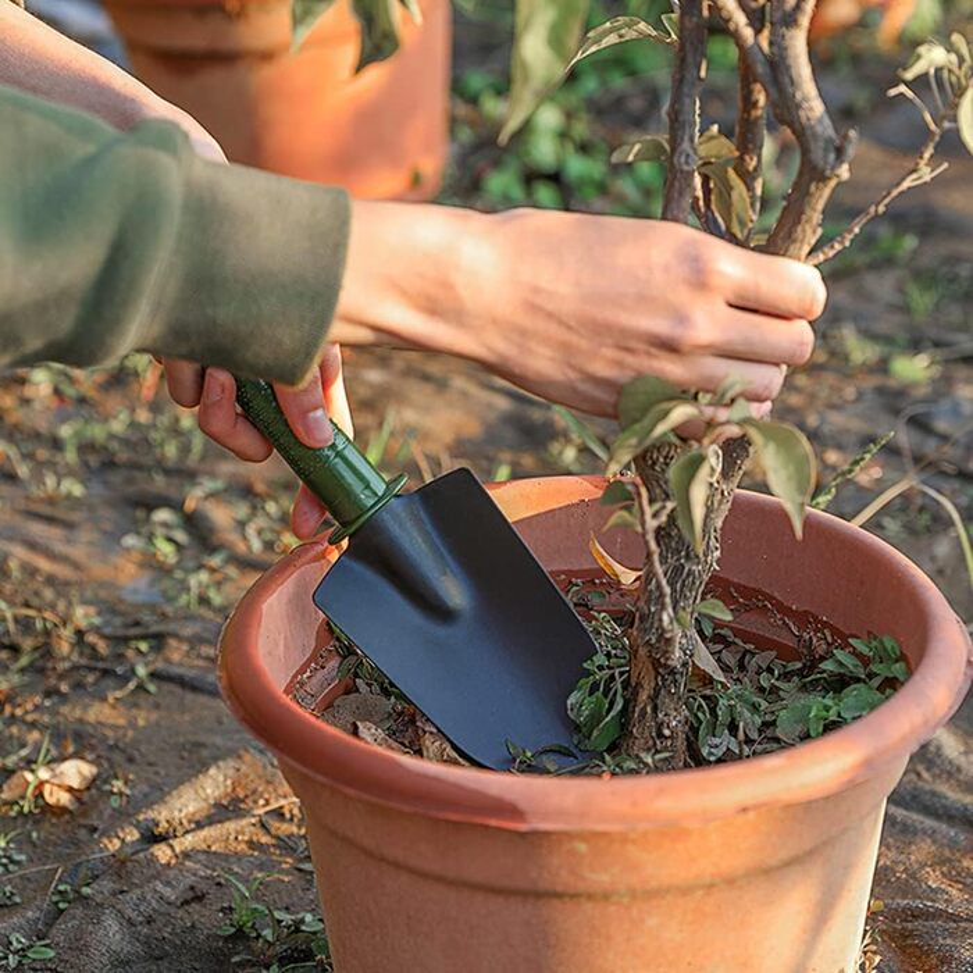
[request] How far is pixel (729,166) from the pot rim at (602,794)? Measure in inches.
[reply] roughly 9.5 inches
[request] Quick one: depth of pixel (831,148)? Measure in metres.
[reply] roughly 0.797 metres
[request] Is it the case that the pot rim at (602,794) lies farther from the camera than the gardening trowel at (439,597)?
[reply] no
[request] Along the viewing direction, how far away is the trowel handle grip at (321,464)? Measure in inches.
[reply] roughly 36.0 inches
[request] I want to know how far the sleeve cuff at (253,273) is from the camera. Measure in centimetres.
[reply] roughly 75.2 centimetres
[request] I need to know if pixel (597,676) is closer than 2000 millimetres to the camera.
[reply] yes
